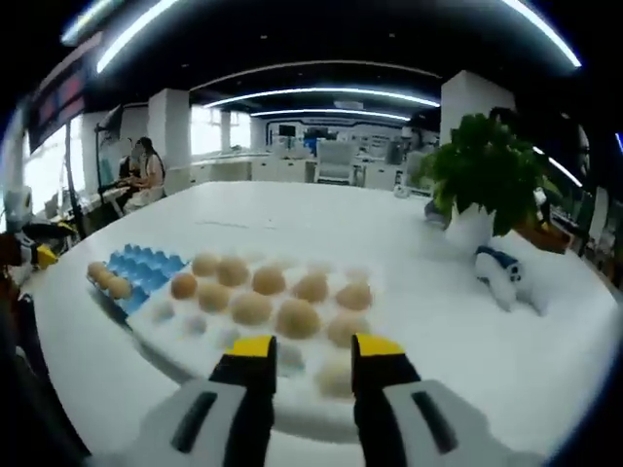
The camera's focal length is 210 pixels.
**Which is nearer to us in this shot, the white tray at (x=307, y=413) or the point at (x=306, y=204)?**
white tray at (x=307, y=413)

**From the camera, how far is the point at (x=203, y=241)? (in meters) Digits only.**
0.415

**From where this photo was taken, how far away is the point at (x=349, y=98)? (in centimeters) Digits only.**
501.0

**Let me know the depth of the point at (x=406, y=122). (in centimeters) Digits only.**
545.4

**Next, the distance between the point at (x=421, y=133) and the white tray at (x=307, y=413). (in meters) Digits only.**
7.205

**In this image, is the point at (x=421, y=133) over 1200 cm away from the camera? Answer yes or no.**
no

